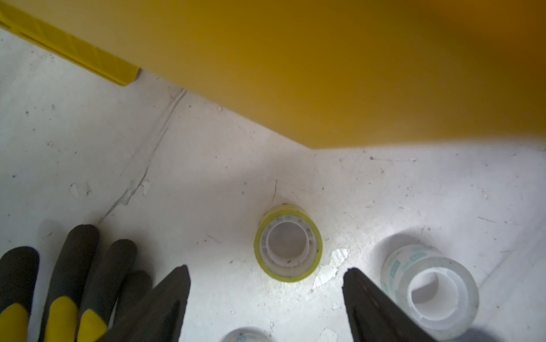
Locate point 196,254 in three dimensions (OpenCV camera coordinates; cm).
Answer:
(-5.2, 5.8, 13.9)

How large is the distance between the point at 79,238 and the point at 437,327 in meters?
0.23

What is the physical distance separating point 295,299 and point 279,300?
0.01 m

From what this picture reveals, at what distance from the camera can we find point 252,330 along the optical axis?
5.41 inches

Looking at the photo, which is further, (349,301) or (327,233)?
(327,233)

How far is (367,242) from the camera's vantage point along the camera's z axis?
132mm

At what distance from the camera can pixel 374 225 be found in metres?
0.13

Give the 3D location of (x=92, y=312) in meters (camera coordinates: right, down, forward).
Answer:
(-0.105, 0.081, 0.114)

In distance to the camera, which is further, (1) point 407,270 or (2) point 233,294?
(2) point 233,294

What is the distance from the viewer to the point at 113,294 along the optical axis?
0.12 metres

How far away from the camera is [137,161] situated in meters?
0.14

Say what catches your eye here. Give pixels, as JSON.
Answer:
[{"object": "yellow-green transparent tape roll", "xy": [288, 251]}]

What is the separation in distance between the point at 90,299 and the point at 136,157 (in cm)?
8.6

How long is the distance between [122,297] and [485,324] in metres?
0.24

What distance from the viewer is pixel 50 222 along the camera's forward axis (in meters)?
0.14

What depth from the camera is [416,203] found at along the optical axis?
131 mm

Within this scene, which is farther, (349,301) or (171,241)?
(171,241)

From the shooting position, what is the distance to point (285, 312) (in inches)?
5.35
